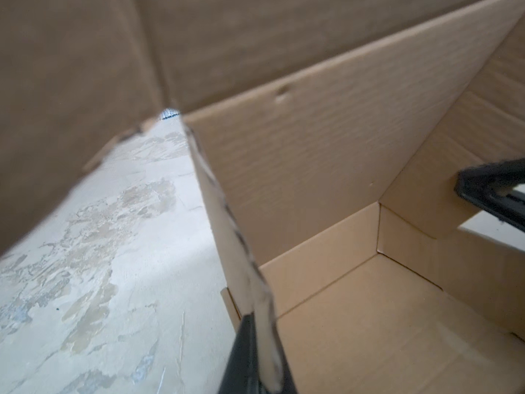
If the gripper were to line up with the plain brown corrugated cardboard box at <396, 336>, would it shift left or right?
right
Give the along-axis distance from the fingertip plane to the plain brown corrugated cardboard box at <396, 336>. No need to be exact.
0.05 metres
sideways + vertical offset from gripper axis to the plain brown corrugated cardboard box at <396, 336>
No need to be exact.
right: 0.10 metres and down: 0.08 metres
